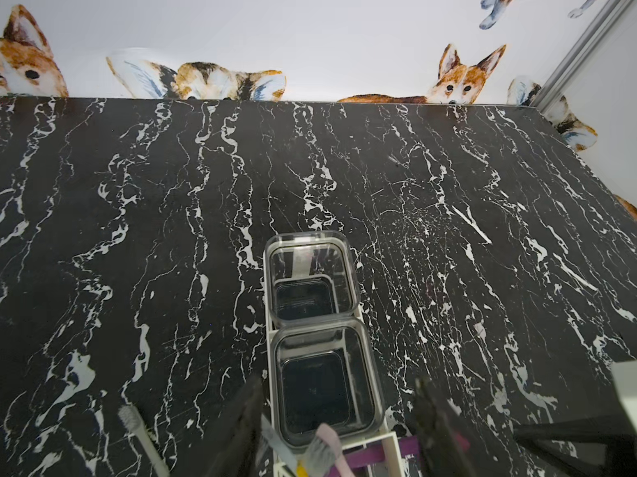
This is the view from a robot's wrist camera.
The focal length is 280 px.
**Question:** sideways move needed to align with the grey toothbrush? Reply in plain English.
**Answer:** Should be 18.6cm left.

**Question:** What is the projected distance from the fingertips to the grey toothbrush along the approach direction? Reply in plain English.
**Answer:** Something like 8.8cm.

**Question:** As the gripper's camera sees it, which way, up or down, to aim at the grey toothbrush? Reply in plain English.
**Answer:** The answer is down.

